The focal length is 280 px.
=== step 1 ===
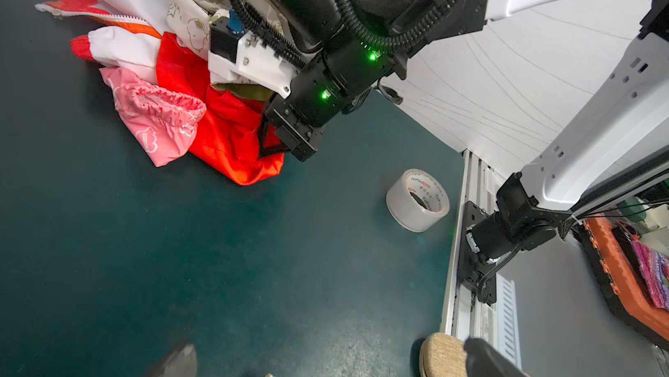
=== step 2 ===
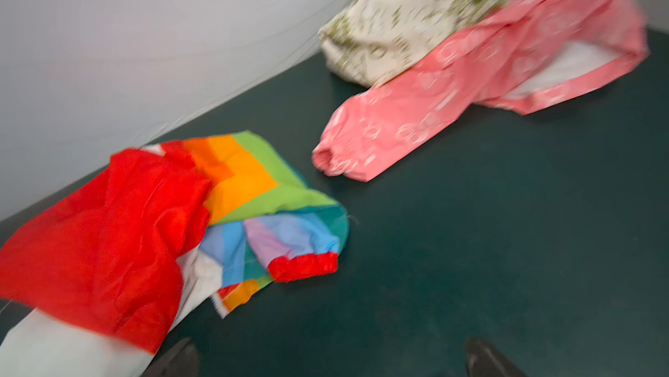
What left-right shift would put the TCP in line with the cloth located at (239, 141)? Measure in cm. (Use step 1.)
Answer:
left by 10.9
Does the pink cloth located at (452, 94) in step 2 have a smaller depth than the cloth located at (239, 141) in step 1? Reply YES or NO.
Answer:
NO
